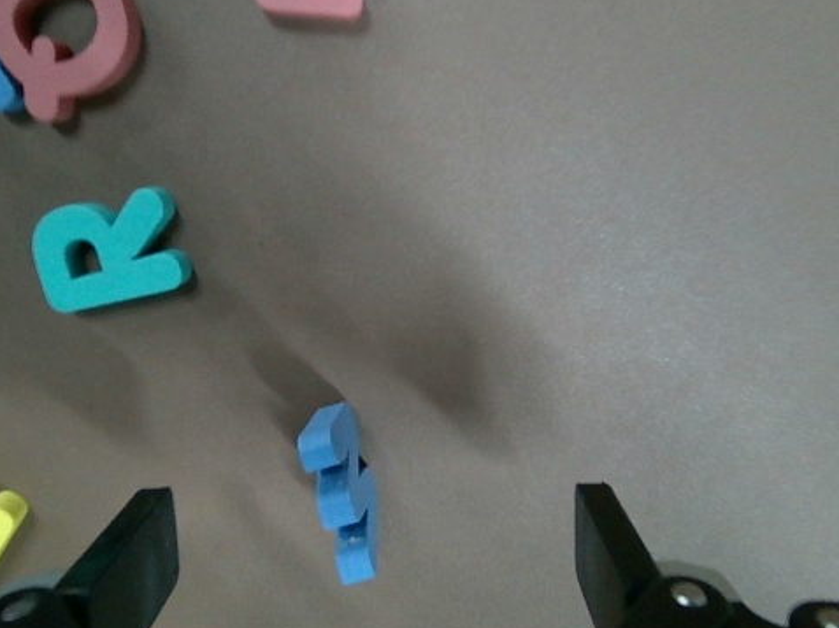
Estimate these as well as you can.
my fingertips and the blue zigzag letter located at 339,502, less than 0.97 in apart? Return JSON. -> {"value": true}
